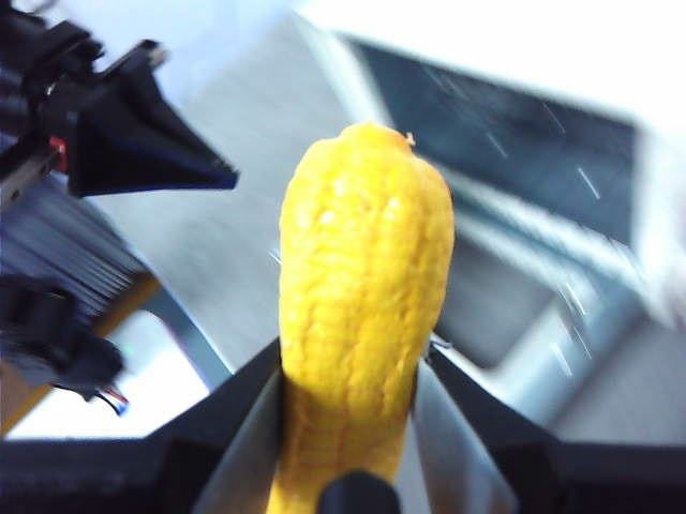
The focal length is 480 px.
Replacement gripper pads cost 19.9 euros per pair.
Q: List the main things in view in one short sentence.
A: There is a yellow ear of corn between gripper fingers, a black pointed object and other dark parts at the left, and a blurry white and grey structure behind.
Q: How far does pixel (537, 472) lie from the point of view of this shot? Report lengths in cm.
A: 6.2
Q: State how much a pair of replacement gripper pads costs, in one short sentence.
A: A pair of replacement gripper pads costs 19.9 euros.
Q: I'd like the distance from the camera to pixel (612, 378). Report lengths in cm.
A: 36.5
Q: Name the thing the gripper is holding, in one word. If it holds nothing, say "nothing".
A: Corn
Q: Report the depth value at pixel (521, 347). Report lengths in cm.
A: 40.3
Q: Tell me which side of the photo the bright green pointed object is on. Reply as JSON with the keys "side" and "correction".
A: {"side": "left", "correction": "The pointed object is black, not bright green."}
Q: please estimate depth for the corn at pixel (362, 311)
Report lengths in cm.
A: 9.8
